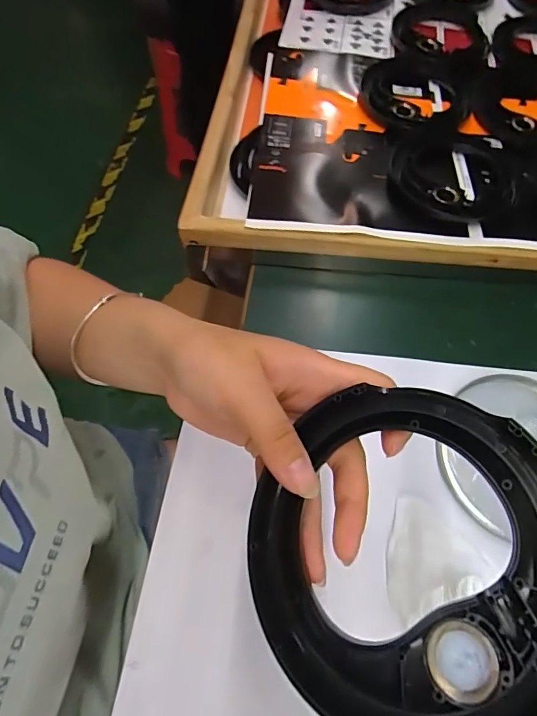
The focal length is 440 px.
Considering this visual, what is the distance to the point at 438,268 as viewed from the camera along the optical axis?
16.42 inches

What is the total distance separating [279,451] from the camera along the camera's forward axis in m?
0.20

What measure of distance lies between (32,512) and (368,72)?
0.56 m

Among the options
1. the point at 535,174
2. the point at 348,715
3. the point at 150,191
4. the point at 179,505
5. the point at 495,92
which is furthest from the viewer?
the point at 150,191

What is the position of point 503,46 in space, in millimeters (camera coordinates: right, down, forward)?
(315, -419, 522)

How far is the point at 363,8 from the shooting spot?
0.56 metres

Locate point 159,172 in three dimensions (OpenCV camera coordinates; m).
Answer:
(-0.433, -0.755, 1.738)

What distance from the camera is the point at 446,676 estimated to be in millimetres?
166

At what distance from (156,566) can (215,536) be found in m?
0.04

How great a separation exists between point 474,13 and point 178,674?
2.629ft

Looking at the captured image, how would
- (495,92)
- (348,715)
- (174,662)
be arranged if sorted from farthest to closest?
1. (495,92)
2. (174,662)
3. (348,715)

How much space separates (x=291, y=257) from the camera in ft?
1.39

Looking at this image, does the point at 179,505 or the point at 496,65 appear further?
the point at 496,65

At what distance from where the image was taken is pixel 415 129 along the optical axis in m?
0.45

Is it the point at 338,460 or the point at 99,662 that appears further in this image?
the point at 99,662

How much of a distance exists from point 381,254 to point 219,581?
0.976 ft

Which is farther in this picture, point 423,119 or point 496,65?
point 496,65

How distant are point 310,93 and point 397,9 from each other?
9.06 inches

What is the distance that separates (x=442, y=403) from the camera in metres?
0.20

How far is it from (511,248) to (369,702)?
1.181 ft

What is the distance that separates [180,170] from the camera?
4.839 ft

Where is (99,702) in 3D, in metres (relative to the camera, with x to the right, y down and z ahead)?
(-0.132, 0.272, 0.395)

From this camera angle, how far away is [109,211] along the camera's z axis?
1.85m
